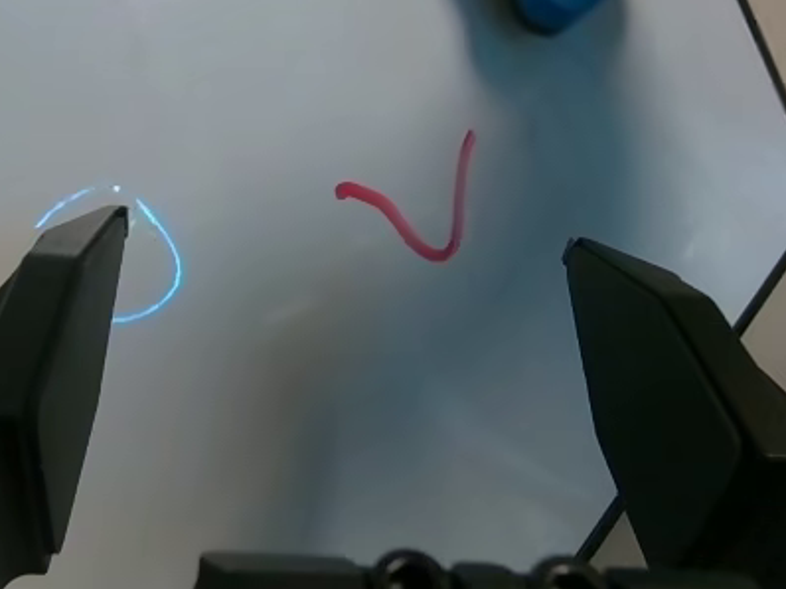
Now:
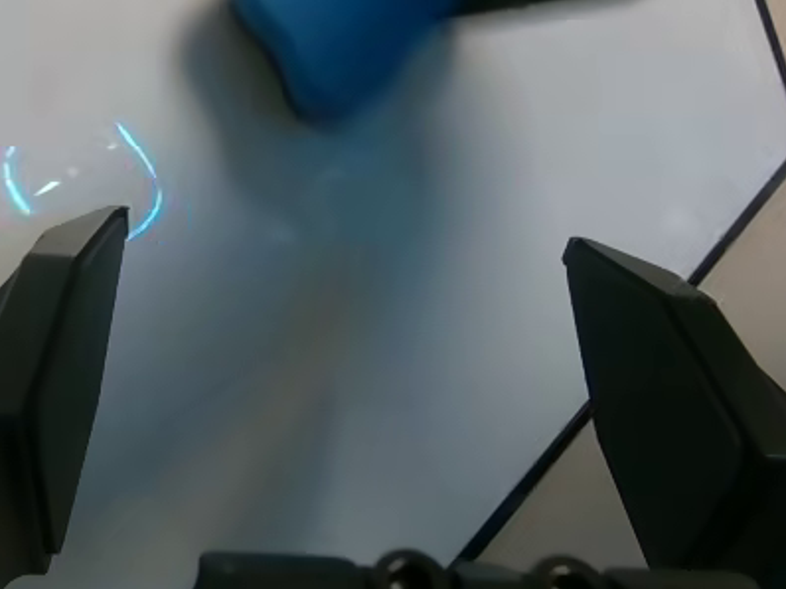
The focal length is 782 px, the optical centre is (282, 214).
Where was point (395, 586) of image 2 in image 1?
on the gripper
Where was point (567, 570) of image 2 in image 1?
on the gripper
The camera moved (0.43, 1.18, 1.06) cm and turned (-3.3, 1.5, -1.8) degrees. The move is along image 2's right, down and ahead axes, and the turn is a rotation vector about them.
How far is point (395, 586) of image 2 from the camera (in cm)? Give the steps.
Match in image 1: it moves with the camera, so can't triangulate
Depth by eye: about 6.0 cm
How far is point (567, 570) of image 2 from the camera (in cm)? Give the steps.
Match in image 1: it moves with the camera, so can't triangulate
Depth by eye: about 6.1 cm
